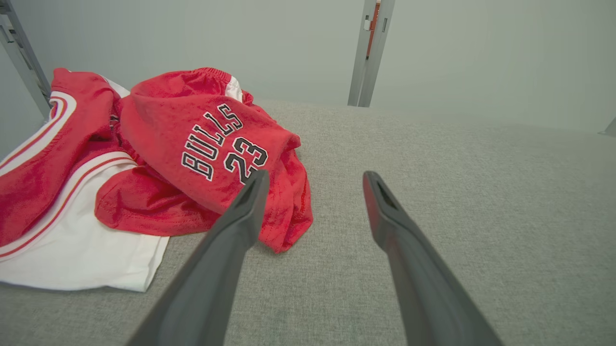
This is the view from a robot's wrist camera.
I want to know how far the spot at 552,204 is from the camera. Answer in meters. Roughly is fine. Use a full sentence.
Relative to the camera, the spot at 552,204 sits at a depth of 0.25 meters.
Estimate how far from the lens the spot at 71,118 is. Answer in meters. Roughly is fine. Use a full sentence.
Seen from the camera, the spot at 71,118 lies at a depth of 0.23 meters.
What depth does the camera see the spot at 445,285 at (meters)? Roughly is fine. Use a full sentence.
The spot at 445,285 sits 0.06 meters from the camera.
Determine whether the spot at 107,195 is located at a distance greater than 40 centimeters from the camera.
Nope
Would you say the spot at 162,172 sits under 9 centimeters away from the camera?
Nope
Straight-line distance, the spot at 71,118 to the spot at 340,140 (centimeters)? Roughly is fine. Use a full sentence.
The distance of the spot at 71,118 from the spot at 340,140 is about 30 centimeters.
